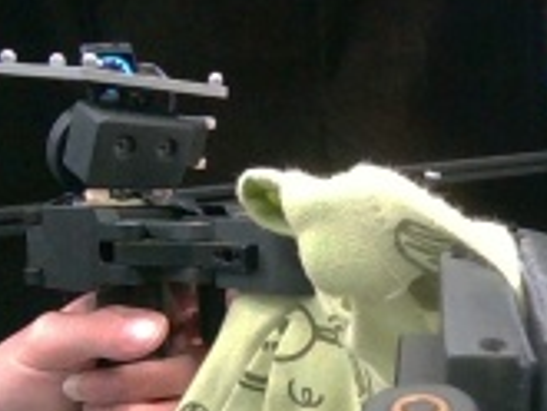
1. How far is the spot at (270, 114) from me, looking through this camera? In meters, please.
1.262
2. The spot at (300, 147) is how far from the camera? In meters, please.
1.283
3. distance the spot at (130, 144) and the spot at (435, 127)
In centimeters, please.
110.4
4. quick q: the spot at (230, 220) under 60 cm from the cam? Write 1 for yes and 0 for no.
1
